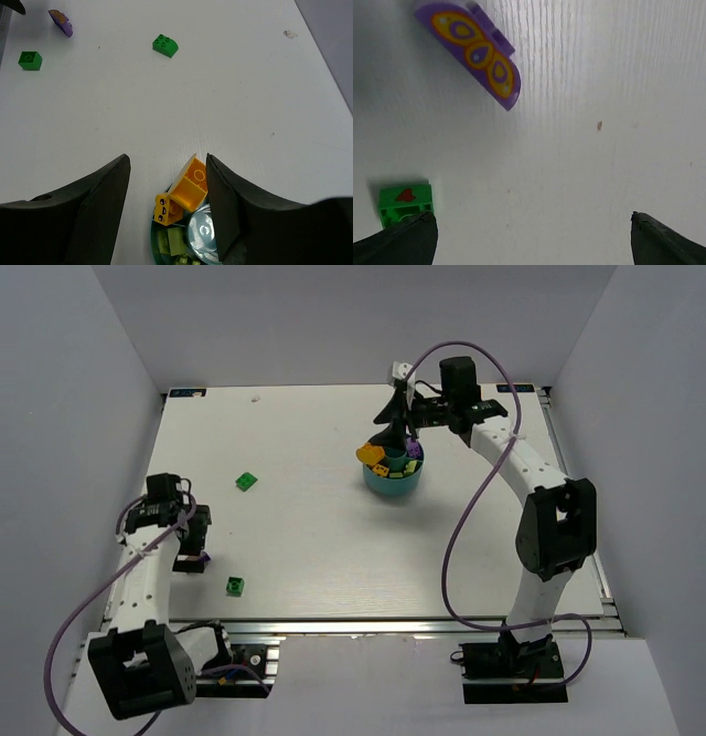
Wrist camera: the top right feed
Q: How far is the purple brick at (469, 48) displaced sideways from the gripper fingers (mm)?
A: left by 30 millimeters
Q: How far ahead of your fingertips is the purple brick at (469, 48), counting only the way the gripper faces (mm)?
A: about 67 millimeters
